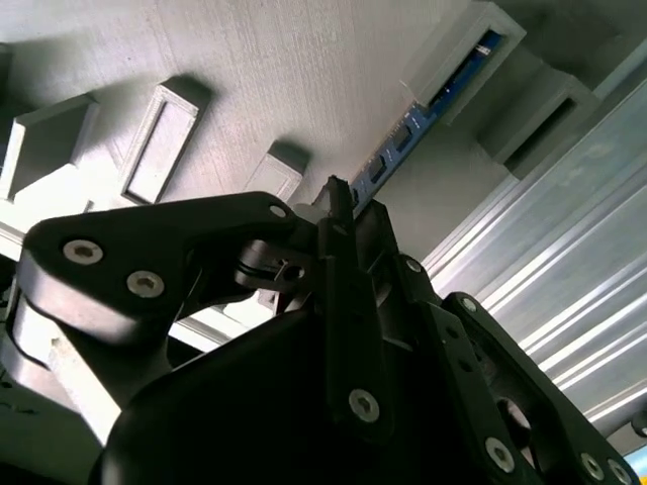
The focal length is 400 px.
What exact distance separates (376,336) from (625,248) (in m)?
0.175

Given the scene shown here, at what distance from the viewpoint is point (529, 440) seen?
3.49 inches

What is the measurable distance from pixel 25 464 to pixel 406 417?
240.3cm

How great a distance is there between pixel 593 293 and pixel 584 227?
0.043 metres

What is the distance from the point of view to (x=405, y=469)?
0.067 metres

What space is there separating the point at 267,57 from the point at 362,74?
0.037 metres

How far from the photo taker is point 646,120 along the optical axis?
0.527 feet

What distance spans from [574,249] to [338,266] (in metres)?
0.153

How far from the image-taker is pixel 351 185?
17.1cm

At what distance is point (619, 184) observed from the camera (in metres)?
0.176

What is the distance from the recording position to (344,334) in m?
0.080

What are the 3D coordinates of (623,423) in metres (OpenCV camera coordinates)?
(0.191, 0.117, 0.252)

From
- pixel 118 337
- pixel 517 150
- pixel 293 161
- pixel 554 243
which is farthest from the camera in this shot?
pixel 554 243

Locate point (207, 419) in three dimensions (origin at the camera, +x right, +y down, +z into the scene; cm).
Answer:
(-1.7, 2.7, 6.0)

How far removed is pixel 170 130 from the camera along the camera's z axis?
6.24 inches

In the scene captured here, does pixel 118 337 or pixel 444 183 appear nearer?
pixel 118 337

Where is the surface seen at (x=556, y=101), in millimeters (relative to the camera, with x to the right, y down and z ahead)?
(78, -46, 132)

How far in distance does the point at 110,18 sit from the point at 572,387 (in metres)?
0.306

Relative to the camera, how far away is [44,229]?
0.075 metres

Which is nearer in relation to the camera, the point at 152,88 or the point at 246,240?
the point at 246,240

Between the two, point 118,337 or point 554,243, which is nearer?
point 118,337

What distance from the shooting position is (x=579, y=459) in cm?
7.9

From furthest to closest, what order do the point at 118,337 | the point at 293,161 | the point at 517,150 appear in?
the point at 293,161
the point at 517,150
the point at 118,337
